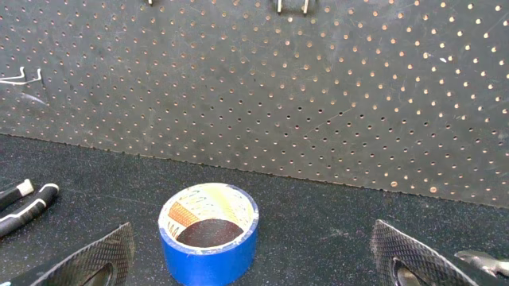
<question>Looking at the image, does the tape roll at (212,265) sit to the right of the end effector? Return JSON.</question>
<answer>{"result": false}</answer>
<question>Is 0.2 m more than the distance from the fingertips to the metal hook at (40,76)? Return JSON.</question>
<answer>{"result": false}</answer>
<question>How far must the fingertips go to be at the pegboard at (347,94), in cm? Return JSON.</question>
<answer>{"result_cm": 25.1}</answer>
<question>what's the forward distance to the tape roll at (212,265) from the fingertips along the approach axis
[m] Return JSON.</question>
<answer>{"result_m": 0.066}</answer>
